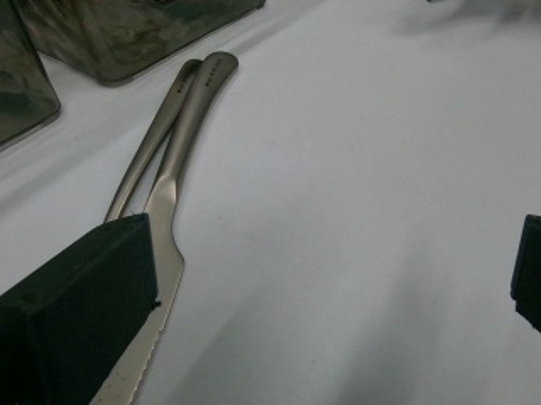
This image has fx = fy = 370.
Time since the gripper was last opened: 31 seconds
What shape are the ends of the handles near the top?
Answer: The handle ends are rounded.
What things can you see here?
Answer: Metal cutlery, smoky see-through containers, dark gripper fingers
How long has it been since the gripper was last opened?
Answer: 31 seconds
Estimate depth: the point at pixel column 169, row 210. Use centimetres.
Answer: 15.4 cm
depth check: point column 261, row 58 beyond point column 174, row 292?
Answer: yes
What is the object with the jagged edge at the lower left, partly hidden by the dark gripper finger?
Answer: It is a metal knife with a serrated blade.
